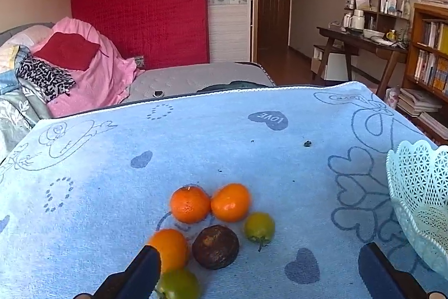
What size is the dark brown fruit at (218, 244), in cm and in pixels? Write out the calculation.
True span ≈ 3.9 cm
Edges: (201, 265), (231, 229)
Apparent span = √((231 - 201)² + (265 - 229)²) = 47 px
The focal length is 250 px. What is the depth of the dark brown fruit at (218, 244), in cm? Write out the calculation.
Depth = focal length · true span / apparent span = 250 · 3.9 / 47 = 20.7 cm
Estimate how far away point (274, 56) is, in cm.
422.7
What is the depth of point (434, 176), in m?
0.264
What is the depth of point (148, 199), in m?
0.263
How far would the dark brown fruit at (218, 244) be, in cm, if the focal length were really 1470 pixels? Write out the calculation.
Depth = focal length · true span / apparent span = 1470 · 3.9 / 47 = 122.0 cm
